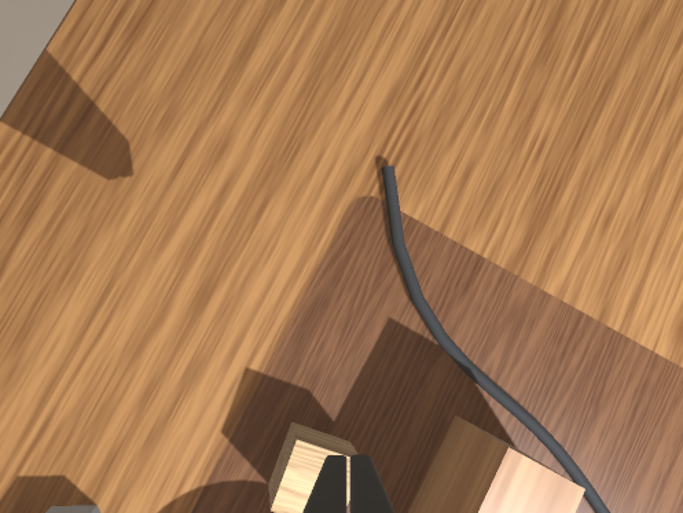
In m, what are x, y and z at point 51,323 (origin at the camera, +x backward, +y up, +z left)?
(-0.234, -0.030, 0.129)

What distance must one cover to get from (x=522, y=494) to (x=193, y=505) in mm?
145

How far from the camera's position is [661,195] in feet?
0.951

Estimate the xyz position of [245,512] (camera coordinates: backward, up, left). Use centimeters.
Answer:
(-24.1, -11.9, 4.5)

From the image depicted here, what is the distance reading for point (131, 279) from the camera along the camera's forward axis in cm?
24.0

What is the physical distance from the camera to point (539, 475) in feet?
0.682

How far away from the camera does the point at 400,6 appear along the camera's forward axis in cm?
27.1

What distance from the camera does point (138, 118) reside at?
0.246 meters

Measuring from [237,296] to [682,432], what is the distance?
251 mm

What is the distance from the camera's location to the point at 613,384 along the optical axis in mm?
277

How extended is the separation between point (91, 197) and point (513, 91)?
22.0cm

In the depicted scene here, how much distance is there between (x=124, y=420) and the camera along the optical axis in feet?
0.774

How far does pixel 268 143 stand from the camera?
255 millimetres
